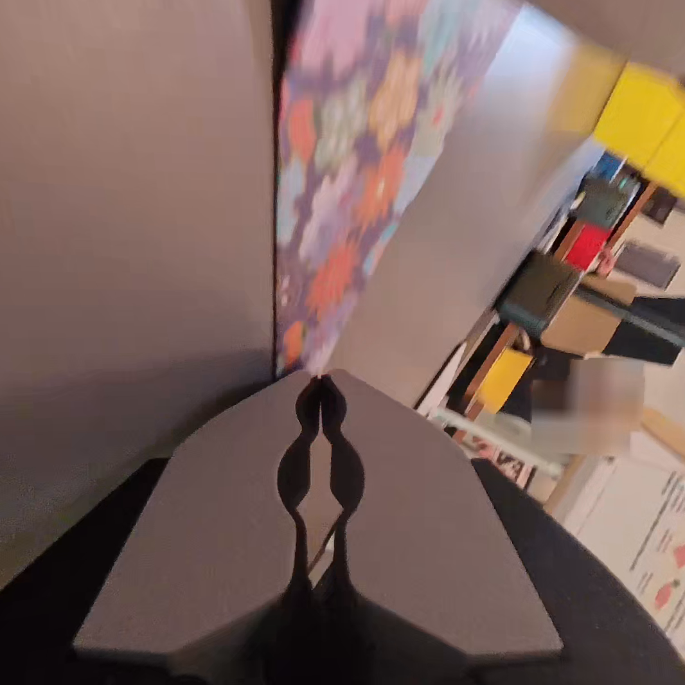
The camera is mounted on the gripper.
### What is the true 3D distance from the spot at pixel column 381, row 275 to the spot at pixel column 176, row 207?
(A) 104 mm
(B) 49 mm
A

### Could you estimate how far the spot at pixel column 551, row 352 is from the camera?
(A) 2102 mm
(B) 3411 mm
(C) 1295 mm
A

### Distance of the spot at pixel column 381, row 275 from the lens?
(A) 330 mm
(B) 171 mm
B

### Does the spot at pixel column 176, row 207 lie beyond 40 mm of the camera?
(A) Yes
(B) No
A

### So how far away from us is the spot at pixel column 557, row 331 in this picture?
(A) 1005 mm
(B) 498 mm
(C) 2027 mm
C

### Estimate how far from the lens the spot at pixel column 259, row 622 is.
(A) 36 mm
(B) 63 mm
B

